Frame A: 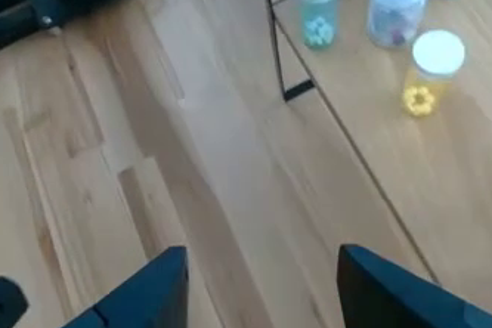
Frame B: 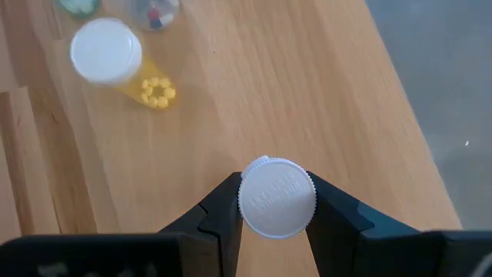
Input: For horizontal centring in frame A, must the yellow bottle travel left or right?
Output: left
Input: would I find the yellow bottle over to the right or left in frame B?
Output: left
